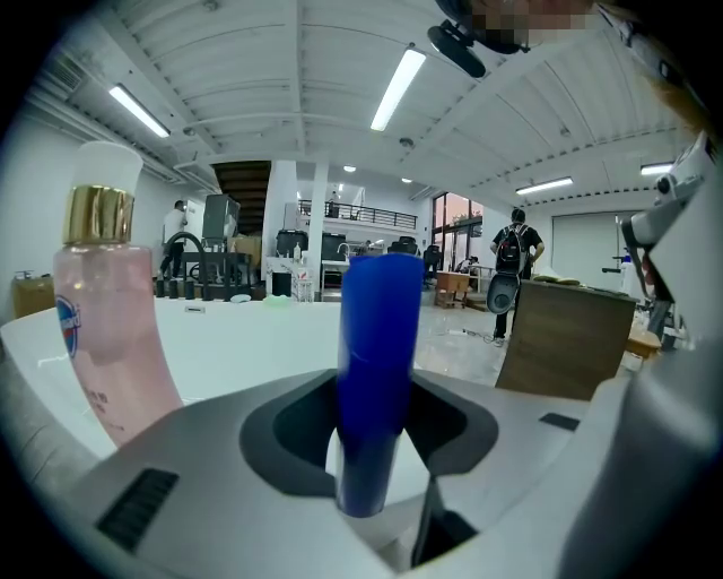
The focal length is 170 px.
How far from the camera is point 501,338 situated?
186.5cm

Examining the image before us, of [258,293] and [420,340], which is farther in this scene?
[258,293]

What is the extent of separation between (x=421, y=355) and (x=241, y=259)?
8.885 ft

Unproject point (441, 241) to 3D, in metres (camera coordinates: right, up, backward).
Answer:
(2.582, 1.590, -5.453)

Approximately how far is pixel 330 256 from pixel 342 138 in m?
2.047

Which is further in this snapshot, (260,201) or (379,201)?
(379,201)

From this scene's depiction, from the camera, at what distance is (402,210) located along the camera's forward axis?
18.041 ft

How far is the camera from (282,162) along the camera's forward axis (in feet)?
9.194

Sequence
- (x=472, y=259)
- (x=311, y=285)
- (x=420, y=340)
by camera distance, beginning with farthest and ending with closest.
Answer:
(x=472, y=259), (x=420, y=340), (x=311, y=285)

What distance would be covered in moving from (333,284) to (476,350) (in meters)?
2.449

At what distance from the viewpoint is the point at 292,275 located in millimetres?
2279

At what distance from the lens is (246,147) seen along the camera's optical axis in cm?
213.5

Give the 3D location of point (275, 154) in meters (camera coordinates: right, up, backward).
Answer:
(-1.548, 2.297, -2.296)

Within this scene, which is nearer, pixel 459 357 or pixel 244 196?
pixel 459 357

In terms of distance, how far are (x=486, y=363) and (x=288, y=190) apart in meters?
4.831

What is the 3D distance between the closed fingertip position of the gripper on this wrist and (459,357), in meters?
1.709

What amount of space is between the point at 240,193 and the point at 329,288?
3.044m

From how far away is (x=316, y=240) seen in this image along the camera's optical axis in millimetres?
2728

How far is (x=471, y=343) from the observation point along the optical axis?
1.762 m

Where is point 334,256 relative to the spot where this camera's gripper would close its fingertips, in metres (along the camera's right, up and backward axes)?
(-0.553, 0.627, -2.906)

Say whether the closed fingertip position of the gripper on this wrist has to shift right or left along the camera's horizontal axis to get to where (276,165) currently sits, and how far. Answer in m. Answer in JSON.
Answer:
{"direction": "left", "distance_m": 1.646}

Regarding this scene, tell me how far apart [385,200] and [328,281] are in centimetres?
378.6

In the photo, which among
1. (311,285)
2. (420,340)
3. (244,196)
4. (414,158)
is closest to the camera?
(311,285)

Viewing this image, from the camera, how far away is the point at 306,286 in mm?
703

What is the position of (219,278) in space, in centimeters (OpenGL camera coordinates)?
(-235.1, 15.0, -227.9)

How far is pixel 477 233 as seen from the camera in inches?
182.53

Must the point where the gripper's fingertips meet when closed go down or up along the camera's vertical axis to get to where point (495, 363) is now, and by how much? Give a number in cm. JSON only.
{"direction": "down", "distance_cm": 66.4}
